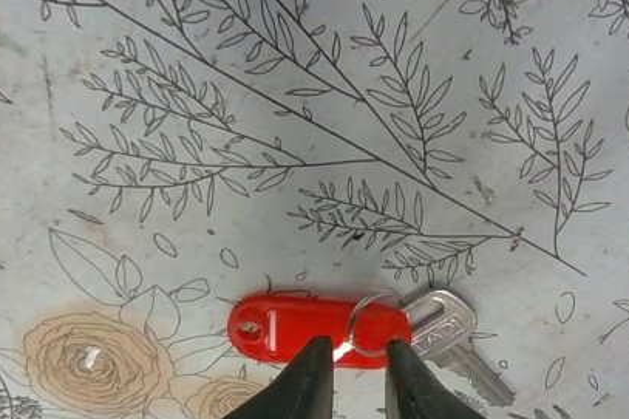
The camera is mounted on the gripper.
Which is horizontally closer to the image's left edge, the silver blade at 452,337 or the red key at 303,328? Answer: the red key
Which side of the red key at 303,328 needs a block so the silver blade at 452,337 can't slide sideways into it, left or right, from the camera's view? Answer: right
